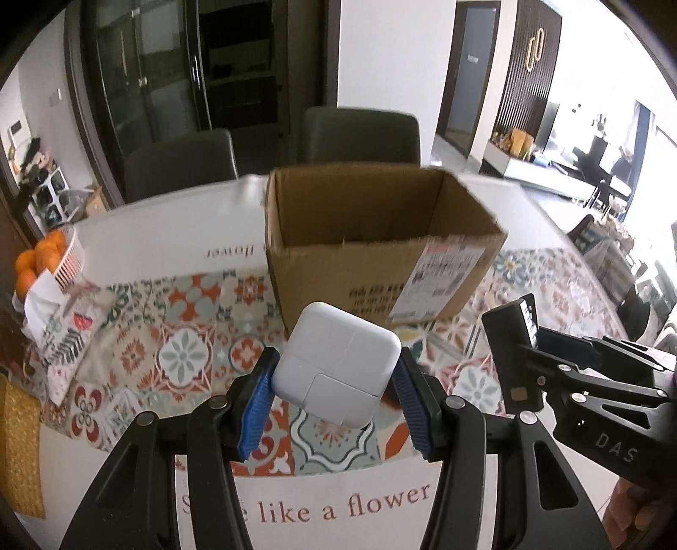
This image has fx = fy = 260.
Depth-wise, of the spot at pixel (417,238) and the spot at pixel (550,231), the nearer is the spot at pixel (417,238).
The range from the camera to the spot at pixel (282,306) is 25.1 cm.
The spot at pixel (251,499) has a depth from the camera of 19.7 cm.
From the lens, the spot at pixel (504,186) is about 62.4 cm away.
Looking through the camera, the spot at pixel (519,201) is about 58.0 cm away.
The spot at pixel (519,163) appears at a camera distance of 181.6 cm.
